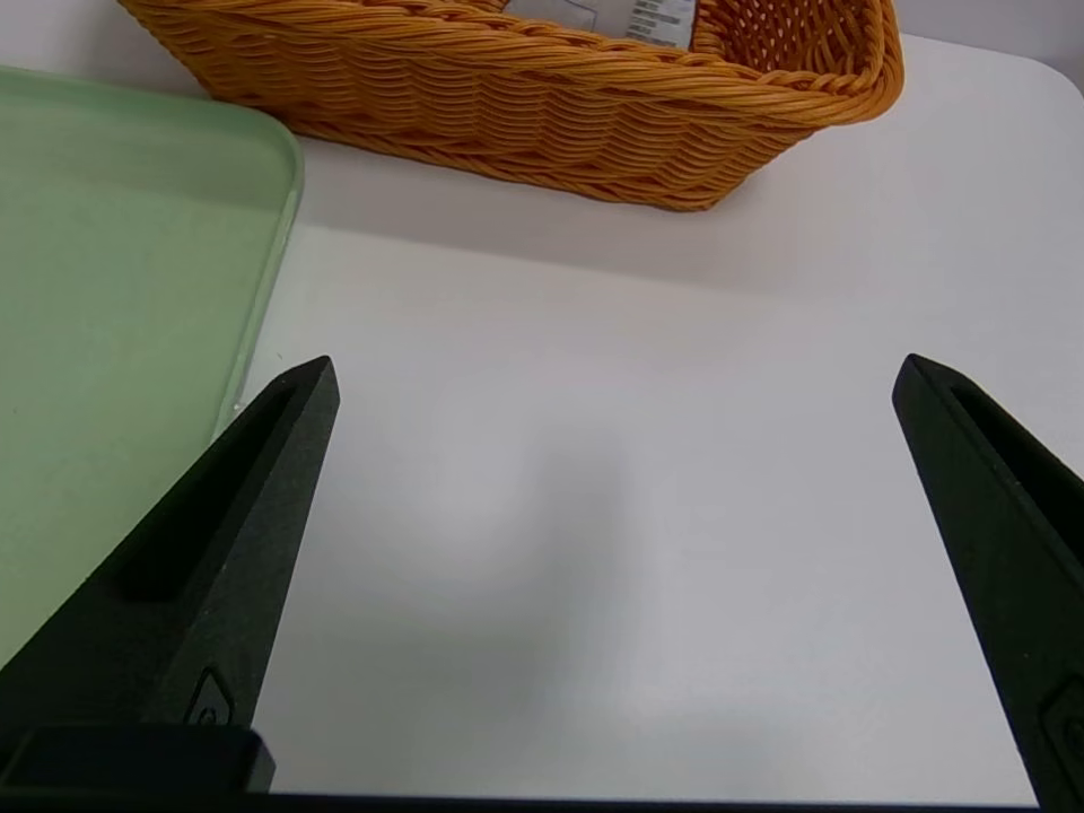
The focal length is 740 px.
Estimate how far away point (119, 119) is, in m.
0.298
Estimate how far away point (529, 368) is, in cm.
27.3
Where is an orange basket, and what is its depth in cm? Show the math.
Location: (471, 88)
Opposite edges: (241, 105), (890, 105)
Apparent span = 890 - 241 = 649 px
True span ≈ 24.6 cm
Distance from the camera = focal length × true span / apparent span = 740 × 24.6 / 649 = 28.0 cm
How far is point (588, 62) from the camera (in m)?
0.232
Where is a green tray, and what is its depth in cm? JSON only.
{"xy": [60, 210], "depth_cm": 27.3}
